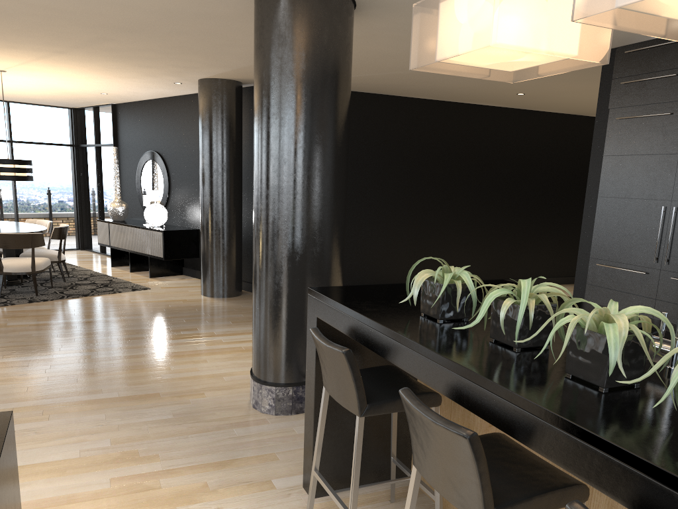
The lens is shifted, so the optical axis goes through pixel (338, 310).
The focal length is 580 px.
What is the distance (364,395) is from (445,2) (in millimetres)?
1519

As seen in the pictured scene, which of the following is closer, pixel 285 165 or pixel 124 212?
pixel 285 165

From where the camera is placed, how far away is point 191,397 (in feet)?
13.9

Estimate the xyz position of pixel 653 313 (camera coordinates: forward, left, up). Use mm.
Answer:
(1553, -837, -9)

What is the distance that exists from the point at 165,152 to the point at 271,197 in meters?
6.34

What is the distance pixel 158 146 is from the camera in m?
9.44

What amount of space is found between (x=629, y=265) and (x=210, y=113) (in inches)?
201

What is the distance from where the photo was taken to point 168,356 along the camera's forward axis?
17.0ft

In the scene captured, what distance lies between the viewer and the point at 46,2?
4.18 meters

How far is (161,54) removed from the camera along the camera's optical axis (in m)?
5.82

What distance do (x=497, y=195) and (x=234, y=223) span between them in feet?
13.4

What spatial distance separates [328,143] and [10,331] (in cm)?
399

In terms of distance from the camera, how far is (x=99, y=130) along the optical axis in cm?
1078

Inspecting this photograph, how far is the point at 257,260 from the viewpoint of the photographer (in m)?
3.86

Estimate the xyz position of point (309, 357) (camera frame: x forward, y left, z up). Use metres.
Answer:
(2.88, 0.14, -0.23)

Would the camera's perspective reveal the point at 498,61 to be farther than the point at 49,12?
No

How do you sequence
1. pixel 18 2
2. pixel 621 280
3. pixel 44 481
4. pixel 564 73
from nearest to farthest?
1. pixel 44 481
2. pixel 18 2
3. pixel 621 280
4. pixel 564 73

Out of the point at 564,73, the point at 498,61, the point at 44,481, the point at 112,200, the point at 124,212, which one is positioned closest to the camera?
the point at 498,61

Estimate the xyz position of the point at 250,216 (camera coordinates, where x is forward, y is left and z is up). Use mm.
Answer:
(8010, 1211, 1289)

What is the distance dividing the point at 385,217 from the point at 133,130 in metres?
4.79

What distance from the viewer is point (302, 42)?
138 inches

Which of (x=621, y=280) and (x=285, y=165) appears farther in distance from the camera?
(x=621, y=280)

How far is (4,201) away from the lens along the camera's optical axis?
10741 mm
